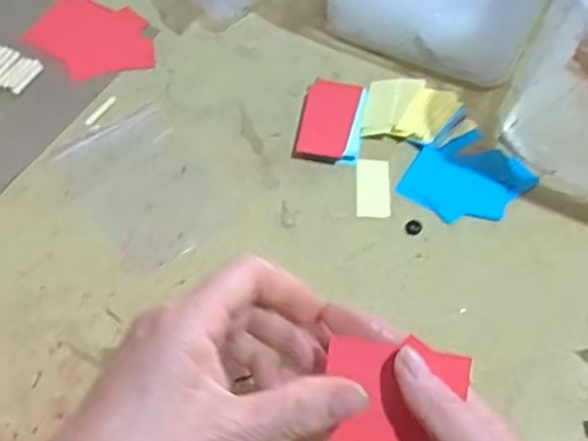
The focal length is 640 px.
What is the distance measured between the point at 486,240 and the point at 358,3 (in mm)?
199

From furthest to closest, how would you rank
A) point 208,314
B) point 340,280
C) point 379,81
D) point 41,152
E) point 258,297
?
1. point 379,81
2. point 41,152
3. point 340,280
4. point 258,297
5. point 208,314

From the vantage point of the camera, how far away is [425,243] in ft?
1.320

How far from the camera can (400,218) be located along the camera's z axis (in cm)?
41.1

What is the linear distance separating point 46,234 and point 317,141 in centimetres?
18.6

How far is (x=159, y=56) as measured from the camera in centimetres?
48.3

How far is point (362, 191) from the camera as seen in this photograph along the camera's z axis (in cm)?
42.1

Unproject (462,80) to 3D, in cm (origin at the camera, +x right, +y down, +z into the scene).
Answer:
(12.6, -10.5, 48.4)

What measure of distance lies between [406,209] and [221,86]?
6.45 inches

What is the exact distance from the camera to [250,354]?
30.3 cm

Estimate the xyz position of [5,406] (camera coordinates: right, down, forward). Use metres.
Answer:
(-0.152, 0.098, 0.335)

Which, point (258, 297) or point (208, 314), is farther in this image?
point (258, 297)

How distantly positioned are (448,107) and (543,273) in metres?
0.133

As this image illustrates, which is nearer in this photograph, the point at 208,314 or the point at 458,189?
the point at 208,314

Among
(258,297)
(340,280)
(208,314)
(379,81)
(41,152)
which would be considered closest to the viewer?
(208,314)

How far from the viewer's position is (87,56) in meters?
0.473

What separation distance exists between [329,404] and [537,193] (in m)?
0.246

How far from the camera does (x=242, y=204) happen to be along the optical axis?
1.352 ft

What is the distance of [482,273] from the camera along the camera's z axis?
39.1 cm

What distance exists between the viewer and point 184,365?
24.7 cm

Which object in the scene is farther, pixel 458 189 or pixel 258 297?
pixel 458 189

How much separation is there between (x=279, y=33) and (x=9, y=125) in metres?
0.210

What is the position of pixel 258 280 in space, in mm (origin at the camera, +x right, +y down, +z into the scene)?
(-15, 26, 280)
